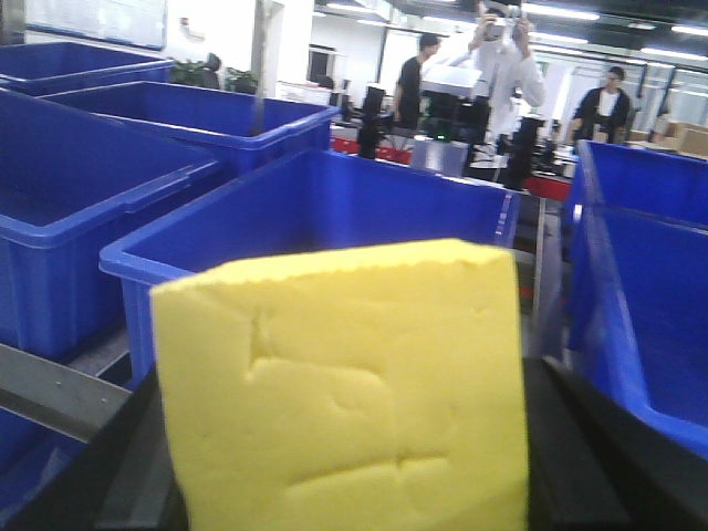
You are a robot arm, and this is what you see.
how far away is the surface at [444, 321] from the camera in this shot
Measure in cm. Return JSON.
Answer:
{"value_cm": 8.0}
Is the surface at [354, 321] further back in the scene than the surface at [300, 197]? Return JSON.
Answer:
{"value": false}
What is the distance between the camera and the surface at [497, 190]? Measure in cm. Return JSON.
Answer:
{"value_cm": 86.3}
